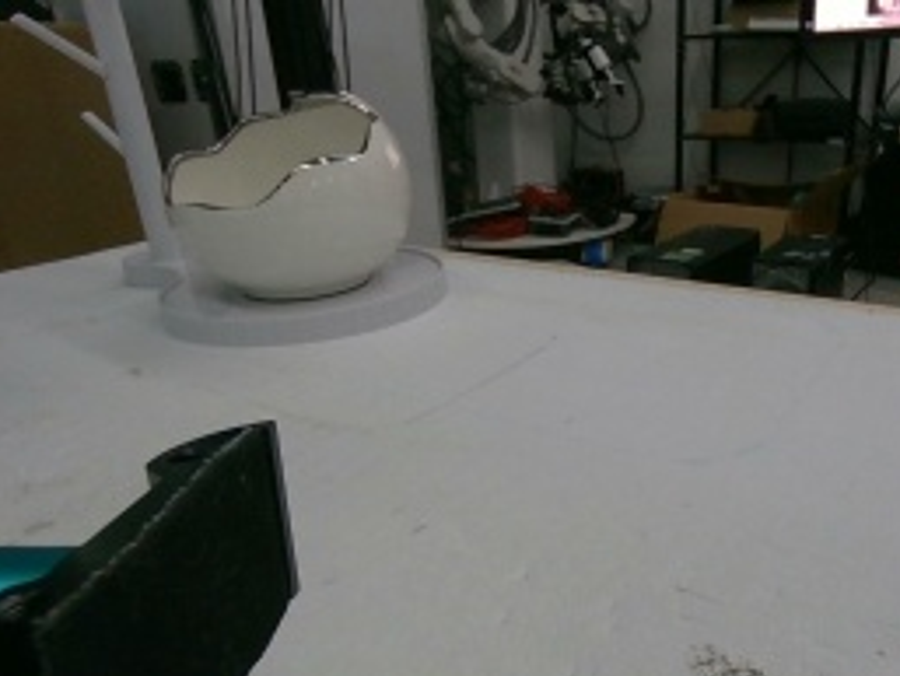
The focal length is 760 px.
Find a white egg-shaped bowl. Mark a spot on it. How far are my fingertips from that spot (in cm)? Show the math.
Where the fingertips would meet: pixel (629, 478), depth ≈ 11.2 cm
White egg-shaped bowl: pixel (288, 201), depth ≈ 37.3 cm
Forward = object depth − fingertip depth = 37.3 − 11.2 = 26.1 cm
Right of the fingertips ≈ -14.6 cm
Down from the fingertips ≈ -11.7 cm
Distance = √(forward² + right² + down²) = √(26.1² + (-14.6)² + (-11.7)²) = 32.1 cm
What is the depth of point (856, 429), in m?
0.280
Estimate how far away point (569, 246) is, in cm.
216.7
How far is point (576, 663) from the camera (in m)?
0.180
